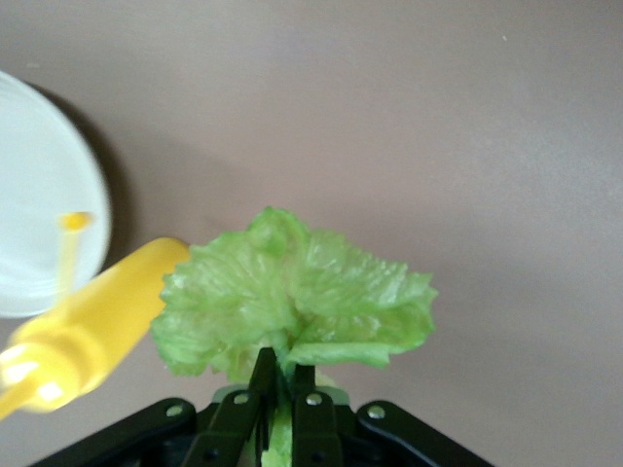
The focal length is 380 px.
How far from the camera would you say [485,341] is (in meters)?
0.315

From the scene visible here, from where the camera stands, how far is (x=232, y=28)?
0.834 ft

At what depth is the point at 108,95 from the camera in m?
0.271

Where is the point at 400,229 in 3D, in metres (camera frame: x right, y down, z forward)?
(0.067, -0.005, 0.290)

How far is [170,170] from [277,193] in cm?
8.3

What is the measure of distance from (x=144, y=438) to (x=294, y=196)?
0.208 metres

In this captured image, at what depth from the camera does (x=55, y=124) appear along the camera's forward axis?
0.858ft

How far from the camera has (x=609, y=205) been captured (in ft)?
0.908

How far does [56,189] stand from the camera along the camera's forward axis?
287 mm

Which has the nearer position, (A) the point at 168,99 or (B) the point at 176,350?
(B) the point at 176,350

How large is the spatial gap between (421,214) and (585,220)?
123mm

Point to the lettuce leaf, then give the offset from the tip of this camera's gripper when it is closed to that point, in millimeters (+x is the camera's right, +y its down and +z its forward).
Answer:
(292, 307), offset (3, -33, -25)

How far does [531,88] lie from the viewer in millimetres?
256

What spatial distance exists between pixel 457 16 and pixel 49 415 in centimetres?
48.9

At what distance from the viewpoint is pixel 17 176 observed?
288mm

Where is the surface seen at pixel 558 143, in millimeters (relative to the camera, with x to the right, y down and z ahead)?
(174, -65, 266)

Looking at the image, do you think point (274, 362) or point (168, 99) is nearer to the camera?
point (274, 362)
